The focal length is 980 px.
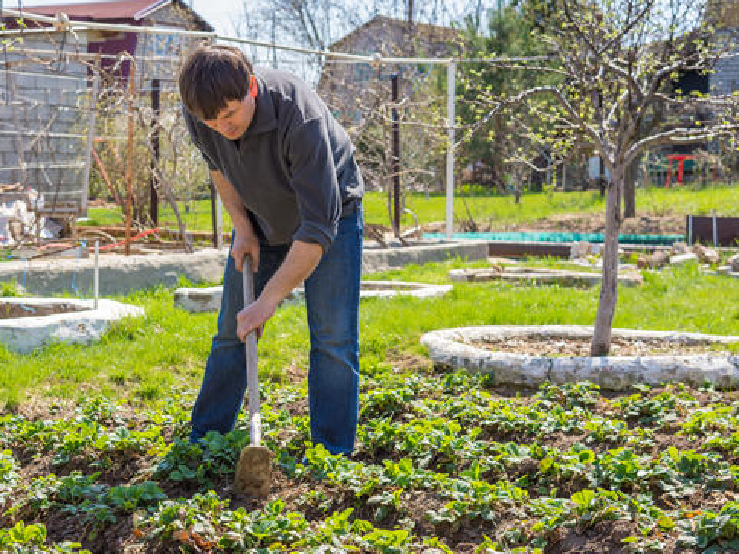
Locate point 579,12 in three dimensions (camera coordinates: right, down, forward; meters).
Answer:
(1.19, -1.50, 5.56)

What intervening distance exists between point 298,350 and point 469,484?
8.90ft

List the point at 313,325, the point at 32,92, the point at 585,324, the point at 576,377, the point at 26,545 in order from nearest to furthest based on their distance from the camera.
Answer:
the point at 26,545
the point at 313,325
the point at 576,377
the point at 585,324
the point at 32,92

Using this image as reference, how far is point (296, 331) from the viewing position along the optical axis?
6.05 m

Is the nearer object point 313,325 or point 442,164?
point 313,325

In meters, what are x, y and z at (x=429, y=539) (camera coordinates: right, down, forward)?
(0.17, 0.74, 2.74)

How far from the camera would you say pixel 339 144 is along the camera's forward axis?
3539mm

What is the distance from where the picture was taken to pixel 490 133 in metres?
5.43

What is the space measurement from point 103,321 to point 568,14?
3.09 m

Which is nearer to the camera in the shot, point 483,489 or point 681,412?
point 483,489

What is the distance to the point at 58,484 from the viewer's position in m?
3.27

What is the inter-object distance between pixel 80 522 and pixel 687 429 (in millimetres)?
2309

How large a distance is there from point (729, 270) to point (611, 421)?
6.33 m

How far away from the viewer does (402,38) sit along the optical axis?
82.1ft

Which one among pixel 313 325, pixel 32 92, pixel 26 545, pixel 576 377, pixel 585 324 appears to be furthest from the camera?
pixel 32 92

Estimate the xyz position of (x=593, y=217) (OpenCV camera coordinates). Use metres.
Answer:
(3.51, -0.93, 15.39)

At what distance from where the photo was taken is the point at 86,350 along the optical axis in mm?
5380

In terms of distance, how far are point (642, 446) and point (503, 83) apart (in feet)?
55.7

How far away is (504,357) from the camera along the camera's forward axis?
16.2 feet

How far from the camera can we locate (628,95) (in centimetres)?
519

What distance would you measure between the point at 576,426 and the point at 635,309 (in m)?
3.47

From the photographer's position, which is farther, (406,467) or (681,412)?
(681,412)

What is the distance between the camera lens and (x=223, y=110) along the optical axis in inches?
119
